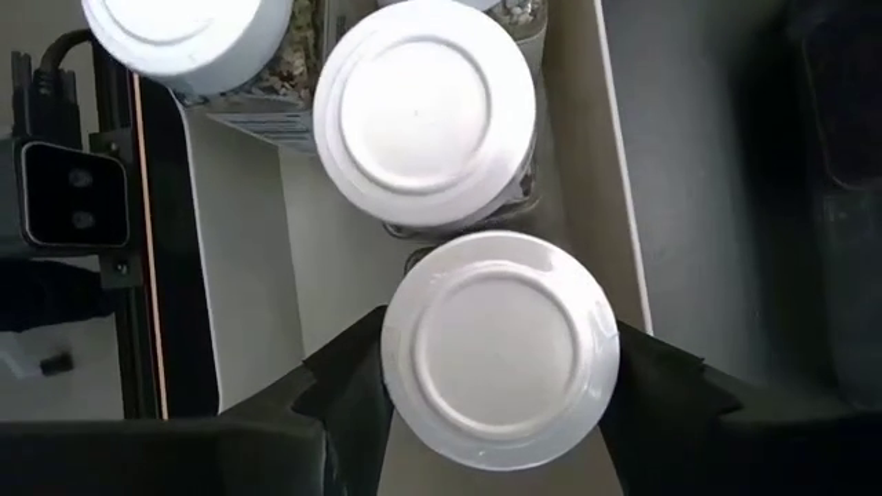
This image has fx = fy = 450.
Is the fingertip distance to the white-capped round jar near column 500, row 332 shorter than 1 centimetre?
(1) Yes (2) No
2
